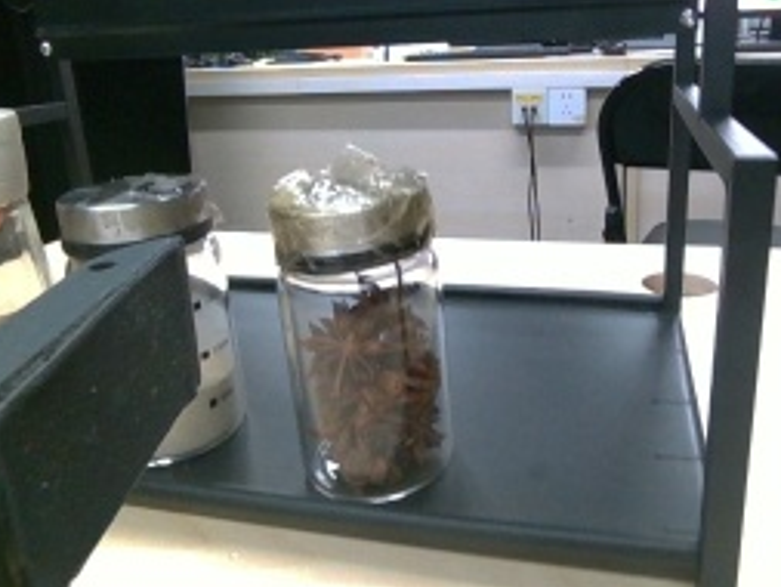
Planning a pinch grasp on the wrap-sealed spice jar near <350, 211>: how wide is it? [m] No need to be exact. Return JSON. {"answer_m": 0.05}
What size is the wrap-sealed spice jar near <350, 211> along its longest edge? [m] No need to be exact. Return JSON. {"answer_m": 0.13}
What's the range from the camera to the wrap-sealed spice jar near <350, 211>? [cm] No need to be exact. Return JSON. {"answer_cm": 22}
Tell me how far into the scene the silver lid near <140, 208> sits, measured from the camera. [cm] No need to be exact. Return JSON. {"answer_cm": 25}
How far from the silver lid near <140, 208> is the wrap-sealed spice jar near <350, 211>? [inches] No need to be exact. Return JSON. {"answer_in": 4}
